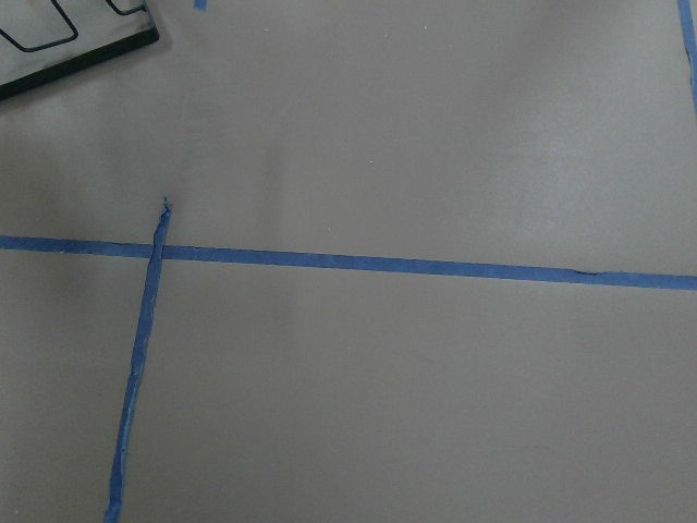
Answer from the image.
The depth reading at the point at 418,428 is 12.8 inches.
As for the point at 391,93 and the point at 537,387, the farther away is the point at 391,93.
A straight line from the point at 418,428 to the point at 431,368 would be 1.5 inches long.
